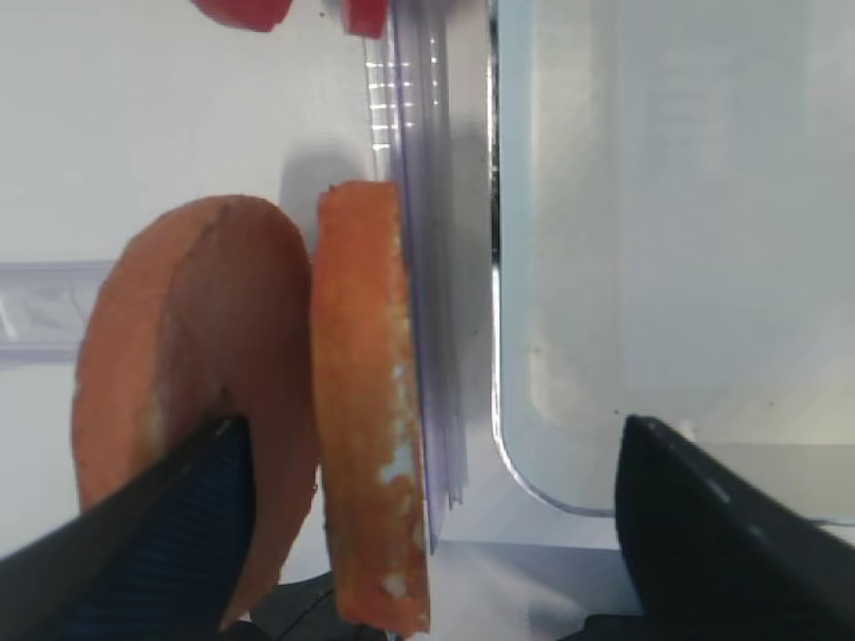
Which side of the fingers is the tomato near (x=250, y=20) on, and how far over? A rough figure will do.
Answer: 35 millimetres to the left.
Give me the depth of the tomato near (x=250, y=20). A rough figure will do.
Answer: Approximately 127 millimetres.
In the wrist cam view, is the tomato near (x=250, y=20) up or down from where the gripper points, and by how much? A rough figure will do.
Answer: 72 millimetres up.
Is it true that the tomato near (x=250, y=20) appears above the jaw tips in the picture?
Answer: Yes.
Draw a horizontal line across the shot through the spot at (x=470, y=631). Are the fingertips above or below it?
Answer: Above.
